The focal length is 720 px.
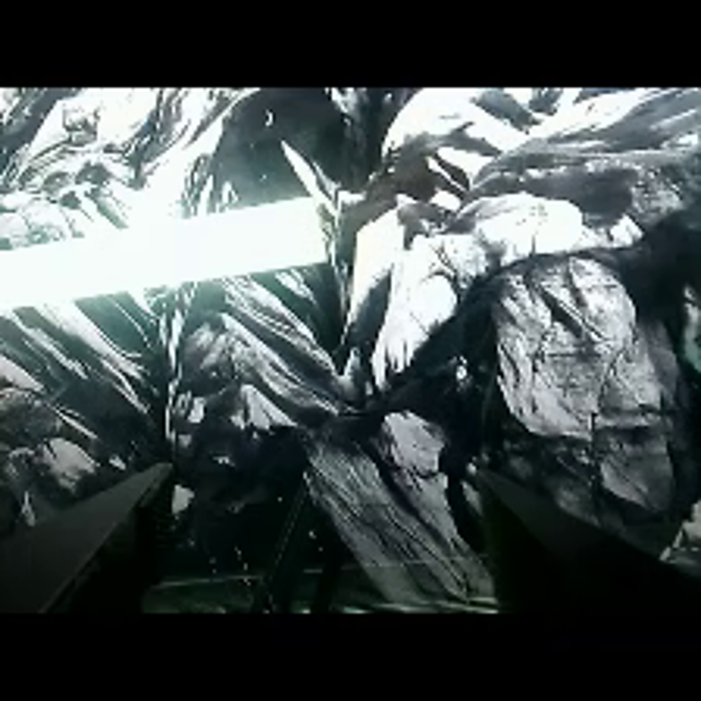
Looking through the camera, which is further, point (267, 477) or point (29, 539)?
point (267, 477)

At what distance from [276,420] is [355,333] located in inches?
2.33

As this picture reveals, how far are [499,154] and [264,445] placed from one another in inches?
6.62

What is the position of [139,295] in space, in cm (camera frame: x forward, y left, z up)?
(32.9, 7.6, 4.3)

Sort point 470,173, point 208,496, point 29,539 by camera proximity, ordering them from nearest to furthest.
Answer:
point 29,539 → point 470,173 → point 208,496

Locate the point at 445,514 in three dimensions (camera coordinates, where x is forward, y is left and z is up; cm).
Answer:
(34.7, -6.7, -6.1)

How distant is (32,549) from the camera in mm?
116

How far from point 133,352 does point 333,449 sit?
0.348ft

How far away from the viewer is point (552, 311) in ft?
0.977

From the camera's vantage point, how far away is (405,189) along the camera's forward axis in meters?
0.289

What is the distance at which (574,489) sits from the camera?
328 mm

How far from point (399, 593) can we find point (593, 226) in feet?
0.663

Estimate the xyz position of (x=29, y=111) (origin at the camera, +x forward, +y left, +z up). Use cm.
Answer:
(30.6, 11.7, 11.8)

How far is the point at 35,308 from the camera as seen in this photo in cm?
34.3

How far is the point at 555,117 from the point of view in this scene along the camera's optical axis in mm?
267

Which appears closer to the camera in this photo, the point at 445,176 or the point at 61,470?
the point at 445,176

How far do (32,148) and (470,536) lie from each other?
0.880 ft

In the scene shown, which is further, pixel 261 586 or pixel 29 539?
pixel 261 586

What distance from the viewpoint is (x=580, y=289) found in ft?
0.957

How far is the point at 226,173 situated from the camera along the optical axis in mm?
300

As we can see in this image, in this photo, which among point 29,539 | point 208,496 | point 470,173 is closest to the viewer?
point 29,539

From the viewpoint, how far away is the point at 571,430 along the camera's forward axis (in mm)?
317

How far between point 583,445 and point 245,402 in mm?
155
